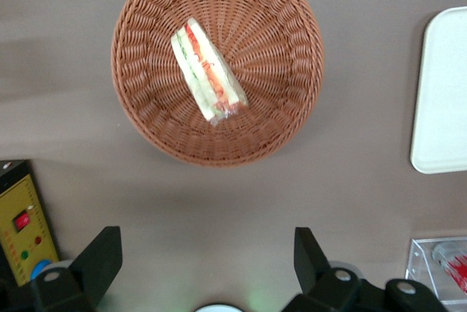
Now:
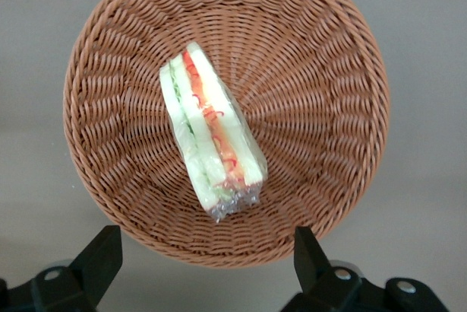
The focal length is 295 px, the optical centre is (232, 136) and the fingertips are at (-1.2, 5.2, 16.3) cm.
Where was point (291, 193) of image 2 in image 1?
[267, 117]
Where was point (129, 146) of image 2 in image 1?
[154, 93]
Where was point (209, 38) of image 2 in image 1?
[201, 13]
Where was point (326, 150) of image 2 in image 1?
[288, 85]
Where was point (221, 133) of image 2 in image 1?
[213, 76]
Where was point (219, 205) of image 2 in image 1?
[215, 117]
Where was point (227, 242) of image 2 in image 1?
[225, 151]
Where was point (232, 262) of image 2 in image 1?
[230, 163]
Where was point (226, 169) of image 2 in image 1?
[217, 96]
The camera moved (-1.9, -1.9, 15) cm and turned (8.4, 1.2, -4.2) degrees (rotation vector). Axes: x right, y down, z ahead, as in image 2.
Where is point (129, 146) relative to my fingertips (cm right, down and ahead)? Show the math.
Same point in image 1: (154, 93)
Lens distortion: small
With the camera's turn undone = (154, 93) rotated by (-8.4, -1.2, 4.2) degrees = (150, 131)
Disparity in x = 150 - 129 = 21 px
Pixels from centre = 150 - 232 = -82 px
Depth = (focal length × move right - pixels from centre × move ahead) / disparity = (295 × (-1.9) - (-82) × 15) / 21 = (-560.5 - (-1230)) / 21 = 669.5 / 21 = 31.9 cm
Right of the camera = (x - centre x) × depth / focal length = (129 - 232) × 31.9 / 295 = -11.1 cm
Down from the camera = (y - centre y) × depth / focal length = (146 - 136) × 31.9 / 295 = 1.1 cm
From the fingertips = (right, down, depth) - fingertips = (-11.1, 1.1, 31.9) - (-1.2, 5.2, 16.3) = (-9.9, -4.1, 15.6) cm
Between the fingers? no
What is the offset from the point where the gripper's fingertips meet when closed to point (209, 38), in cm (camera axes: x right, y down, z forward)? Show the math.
Same point in image 1: (201, 13)
Lens distortion: small
With the camera's turn undone = (201, 13) rotated by (-8.4, -1.2, 4.2) degrees = (204, 59)
Disparity in y = 59 - 38 = 21 px
Pixels from centre = 59 - 136 = -77 px
Depth = (focal length × move down - pixels from centre × move ahead) / disparity = (295 × (-1.9) - (-77) × 15) / 21 = (-560.5 - (-1155)) / 21 = 594.5 / 21 = 28.3 cm
Right of the camera = (x - centre x) × depth / focal length = (209 - 232) × 28.3 / 295 = -2.2 cm
Down from the camera = (y - centre y) × depth / focal length = (38 - 136) × 28.3 / 295 = -9.4 cm
From the fingertips = (right, down, depth) - fingertips = (-2.2, -9.4, 28.3) - (-1.2, 5.2, 16.3) = (-1.0, -14.6, 12.0) cm
Between the fingers? no
